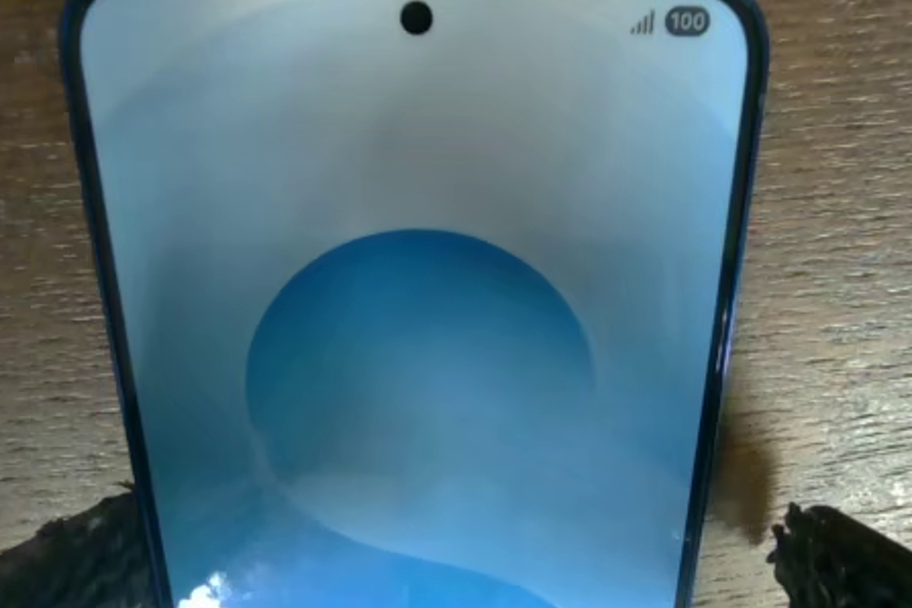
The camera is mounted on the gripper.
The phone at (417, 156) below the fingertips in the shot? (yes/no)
no
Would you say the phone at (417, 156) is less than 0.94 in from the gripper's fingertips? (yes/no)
no
